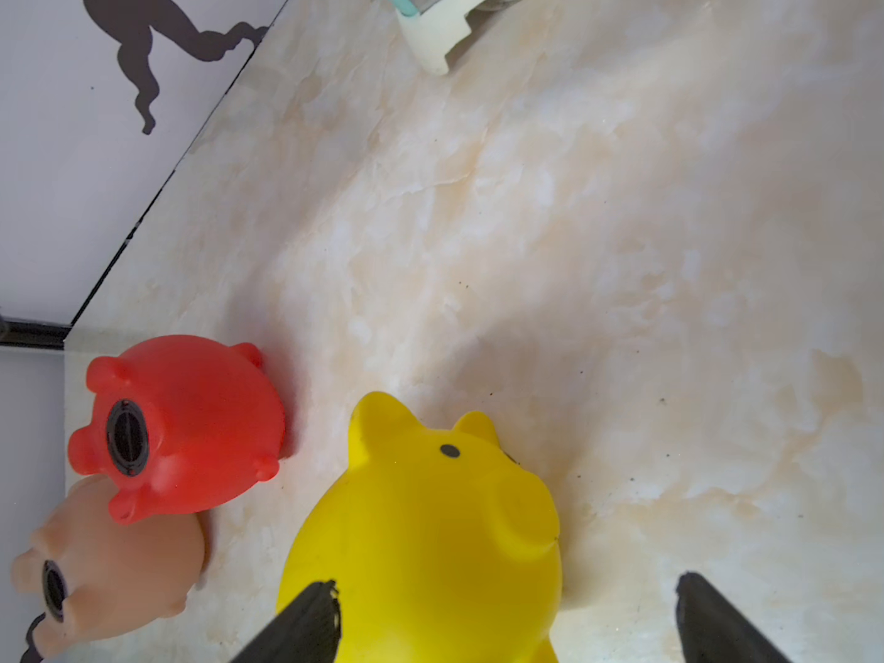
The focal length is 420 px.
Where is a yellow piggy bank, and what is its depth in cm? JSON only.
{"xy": [430, 532], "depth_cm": 13.6}
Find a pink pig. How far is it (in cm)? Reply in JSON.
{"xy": [112, 574], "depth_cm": 30.7}
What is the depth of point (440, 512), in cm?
13.9
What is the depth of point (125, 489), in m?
0.258
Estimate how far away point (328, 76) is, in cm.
33.8
